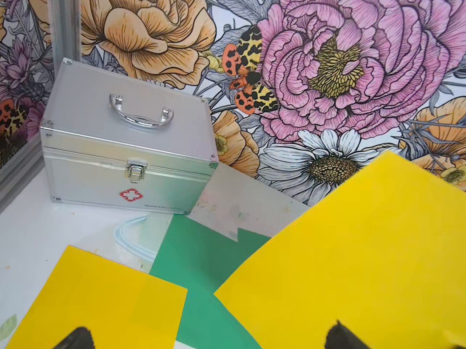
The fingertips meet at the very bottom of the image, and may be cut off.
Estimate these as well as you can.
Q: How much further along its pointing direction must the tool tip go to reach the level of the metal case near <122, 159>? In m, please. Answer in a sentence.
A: The approach depth from the fingertips to the metal case near <122, 159> is about 0.288 metres.
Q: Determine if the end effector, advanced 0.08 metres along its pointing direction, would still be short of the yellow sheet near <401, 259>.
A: yes
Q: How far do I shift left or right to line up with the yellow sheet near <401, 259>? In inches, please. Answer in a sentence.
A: To line the gripper up with the yellow sheet near <401, 259>, it needs to move 6.3 inches right.
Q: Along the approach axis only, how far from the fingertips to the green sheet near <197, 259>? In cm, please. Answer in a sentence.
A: Moving straight along its axis, the tool tip reaches the level of the green sheet near <197, 259> after 31.1 centimetres.
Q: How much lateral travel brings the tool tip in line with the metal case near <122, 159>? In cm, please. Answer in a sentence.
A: With respect to the gripper tips, the lateral displacement of the metal case near <122, 159> is 13.3 centimetres left.
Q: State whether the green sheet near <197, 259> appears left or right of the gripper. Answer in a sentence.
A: Relative to the gripper, the green sheet near <197, 259> is on the left.
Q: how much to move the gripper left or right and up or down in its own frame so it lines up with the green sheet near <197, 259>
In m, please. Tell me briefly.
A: The gripper should go 0.030 metres left and 0.213 metres down.
